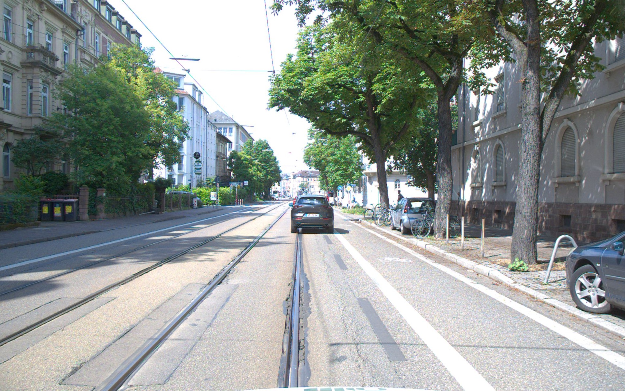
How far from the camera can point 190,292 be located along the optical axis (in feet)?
27.6

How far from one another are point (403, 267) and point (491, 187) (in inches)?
572

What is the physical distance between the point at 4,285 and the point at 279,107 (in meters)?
24.1

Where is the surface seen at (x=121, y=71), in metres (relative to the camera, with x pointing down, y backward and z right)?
(-6.99, -31.90, -11.90)

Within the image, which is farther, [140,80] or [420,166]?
[420,166]

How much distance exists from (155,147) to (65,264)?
24336 millimetres

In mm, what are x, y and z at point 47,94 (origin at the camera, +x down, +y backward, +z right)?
(-6028, -33870, -17427)

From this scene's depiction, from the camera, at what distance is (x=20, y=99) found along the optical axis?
1255 inches

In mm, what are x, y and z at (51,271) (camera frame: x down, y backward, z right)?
(1519, -10624, -5382)

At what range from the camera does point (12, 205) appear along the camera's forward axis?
20645mm

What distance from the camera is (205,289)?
8.77 meters

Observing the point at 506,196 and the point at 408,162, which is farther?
the point at 408,162

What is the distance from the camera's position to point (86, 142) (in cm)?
3209

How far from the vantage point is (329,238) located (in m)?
19.0

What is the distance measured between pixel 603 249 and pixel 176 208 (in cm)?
4337

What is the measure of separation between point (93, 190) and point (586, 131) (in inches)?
984

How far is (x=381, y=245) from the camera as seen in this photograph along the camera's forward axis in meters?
17.2

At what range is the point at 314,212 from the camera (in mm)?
20729

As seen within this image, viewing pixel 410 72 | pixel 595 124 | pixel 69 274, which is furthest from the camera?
pixel 410 72

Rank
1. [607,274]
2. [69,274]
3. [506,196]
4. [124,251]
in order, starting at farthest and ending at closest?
[506,196]
[124,251]
[69,274]
[607,274]

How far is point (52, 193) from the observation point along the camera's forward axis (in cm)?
3132

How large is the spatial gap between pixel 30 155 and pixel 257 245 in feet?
61.5

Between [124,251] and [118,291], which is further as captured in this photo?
[124,251]
